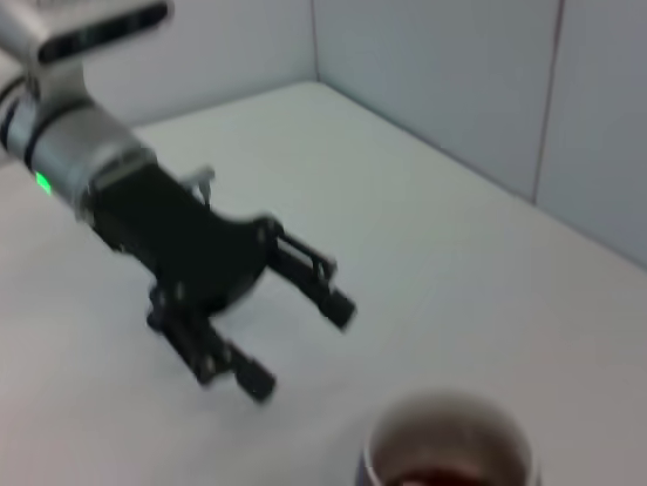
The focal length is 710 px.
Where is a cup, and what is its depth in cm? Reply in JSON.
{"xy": [437, 438], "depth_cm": 36.6}
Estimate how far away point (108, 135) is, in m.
0.387
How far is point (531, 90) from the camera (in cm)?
58.7
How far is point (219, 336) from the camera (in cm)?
33.2
